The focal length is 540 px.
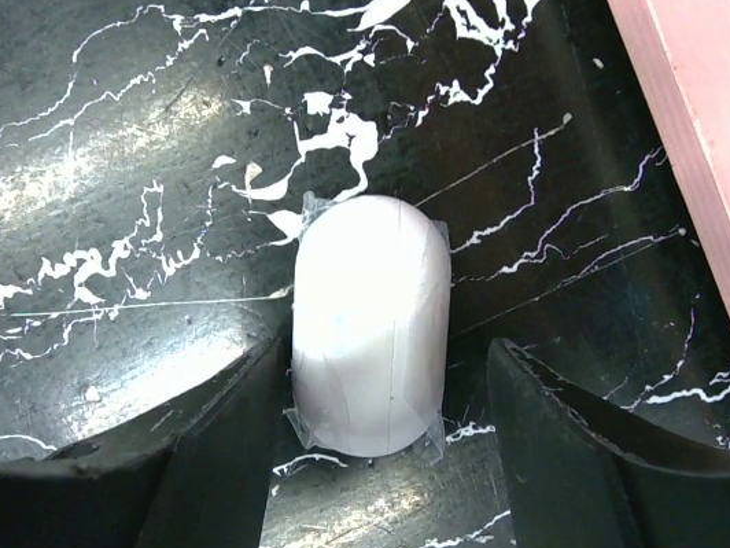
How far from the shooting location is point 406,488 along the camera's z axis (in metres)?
0.159

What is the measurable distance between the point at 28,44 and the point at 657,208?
180mm

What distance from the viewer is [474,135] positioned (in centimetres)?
14.9

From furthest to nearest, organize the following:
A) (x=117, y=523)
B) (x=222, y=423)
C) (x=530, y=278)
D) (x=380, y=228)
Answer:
(x=530, y=278) > (x=380, y=228) > (x=222, y=423) > (x=117, y=523)

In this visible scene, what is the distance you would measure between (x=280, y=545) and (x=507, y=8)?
167 millimetres

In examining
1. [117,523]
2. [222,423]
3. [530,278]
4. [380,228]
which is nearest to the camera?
[117,523]

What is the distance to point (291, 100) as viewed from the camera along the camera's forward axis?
14.8cm

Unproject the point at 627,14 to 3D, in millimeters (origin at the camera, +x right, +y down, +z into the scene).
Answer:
(64, -63, 127)

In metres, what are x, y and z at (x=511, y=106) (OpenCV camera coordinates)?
(0.041, -0.047, 0.148)

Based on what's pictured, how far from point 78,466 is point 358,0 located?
0.429 ft

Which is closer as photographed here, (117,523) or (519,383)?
(117,523)

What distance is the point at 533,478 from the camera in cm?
10.0

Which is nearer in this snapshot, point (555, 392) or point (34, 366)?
point (555, 392)

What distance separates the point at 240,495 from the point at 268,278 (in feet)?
0.209

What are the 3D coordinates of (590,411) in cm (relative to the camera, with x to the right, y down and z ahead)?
(3.8, 2.3, 8.7)

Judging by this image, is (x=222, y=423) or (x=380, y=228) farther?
(x=380, y=228)

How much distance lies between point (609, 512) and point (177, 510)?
5.7 cm

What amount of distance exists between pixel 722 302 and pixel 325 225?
4.71 inches

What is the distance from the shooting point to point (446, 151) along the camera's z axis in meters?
0.150

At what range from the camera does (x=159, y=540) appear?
0.229 ft

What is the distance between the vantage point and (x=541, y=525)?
0.094 m

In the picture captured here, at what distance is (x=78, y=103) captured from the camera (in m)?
0.147

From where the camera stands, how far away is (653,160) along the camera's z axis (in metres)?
0.150
